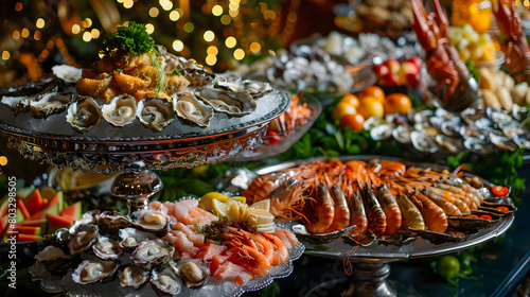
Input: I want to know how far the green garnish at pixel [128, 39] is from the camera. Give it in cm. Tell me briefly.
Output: I'd estimate 111.9 centimetres.
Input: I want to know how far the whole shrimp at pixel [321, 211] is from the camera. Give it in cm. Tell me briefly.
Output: I'd estimate 125.3 centimetres.
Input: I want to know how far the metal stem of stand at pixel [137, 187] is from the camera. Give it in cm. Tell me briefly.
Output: I'd estimate 118.3 centimetres.
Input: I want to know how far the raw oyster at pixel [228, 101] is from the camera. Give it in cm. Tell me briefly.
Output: I'd estimate 113.4 centimetres.
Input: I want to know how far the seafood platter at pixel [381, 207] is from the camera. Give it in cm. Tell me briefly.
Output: I'd estimate 126.9 centimetres.
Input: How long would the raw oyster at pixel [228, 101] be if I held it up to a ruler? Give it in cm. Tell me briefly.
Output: Looks like 9.3 centimetres.
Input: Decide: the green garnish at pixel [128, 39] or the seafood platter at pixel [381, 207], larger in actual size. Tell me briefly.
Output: The seafood platter is the bigger object.
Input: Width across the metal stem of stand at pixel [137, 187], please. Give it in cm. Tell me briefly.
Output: Maybe 7.6 centimetres.
